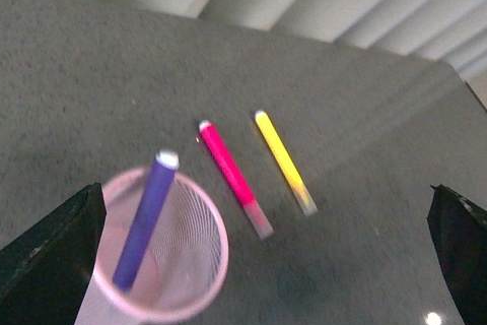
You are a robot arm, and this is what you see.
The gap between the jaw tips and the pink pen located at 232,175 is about 320 mm.
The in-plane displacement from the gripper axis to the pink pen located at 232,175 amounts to 2 mm left and 193 mm down.
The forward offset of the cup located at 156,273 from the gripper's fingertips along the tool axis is 134 mm.
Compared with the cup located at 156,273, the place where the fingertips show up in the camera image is higher.
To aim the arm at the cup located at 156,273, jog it 63 mm left and 194 mm down.
